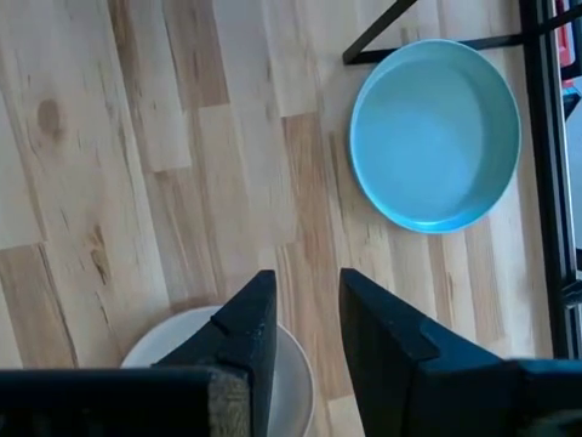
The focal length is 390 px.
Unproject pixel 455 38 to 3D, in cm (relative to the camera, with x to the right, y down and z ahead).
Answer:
(16.7, -18.4, 40.8)

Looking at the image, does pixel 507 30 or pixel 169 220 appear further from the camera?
pixel 507 30

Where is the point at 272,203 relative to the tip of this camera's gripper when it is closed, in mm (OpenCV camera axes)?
(-24, -33, 265)

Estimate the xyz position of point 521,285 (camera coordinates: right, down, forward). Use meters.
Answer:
(0.259, 0.076, 0.452)

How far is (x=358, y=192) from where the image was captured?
1.297ft

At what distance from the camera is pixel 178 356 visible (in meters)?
0.061

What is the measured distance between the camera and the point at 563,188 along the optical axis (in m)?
0.433

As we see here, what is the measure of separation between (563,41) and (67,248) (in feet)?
3.753

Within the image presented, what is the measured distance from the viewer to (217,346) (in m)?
0.063

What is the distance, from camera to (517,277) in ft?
1.475

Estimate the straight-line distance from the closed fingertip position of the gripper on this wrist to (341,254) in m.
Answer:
0.290

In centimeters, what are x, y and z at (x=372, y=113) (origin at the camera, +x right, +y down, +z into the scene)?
(7.9, -10.3, 39.0)

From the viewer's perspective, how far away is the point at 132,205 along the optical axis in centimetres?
34.3

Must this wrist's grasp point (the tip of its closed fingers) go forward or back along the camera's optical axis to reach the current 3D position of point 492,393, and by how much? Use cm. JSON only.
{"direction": "back", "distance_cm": 6.4}

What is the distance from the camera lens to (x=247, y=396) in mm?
53

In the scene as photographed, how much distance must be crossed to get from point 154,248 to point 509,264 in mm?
379

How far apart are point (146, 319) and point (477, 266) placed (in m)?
0.347

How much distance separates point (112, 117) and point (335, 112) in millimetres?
204

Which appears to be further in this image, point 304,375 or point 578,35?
point 578,35

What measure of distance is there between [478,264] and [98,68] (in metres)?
0.422

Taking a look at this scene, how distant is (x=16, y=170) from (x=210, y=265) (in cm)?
18.2

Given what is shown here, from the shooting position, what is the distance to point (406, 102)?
15.68 inches

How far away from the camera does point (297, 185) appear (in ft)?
1.244

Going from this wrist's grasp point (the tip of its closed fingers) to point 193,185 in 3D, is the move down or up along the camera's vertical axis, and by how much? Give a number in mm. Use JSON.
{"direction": "up", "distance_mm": 49}

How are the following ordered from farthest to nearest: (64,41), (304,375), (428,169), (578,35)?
1. (578,35)
2. (428,169)
3. (304,375)
4. (64,41)

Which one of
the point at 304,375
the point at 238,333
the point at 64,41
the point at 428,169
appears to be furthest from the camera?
the point at 428,169
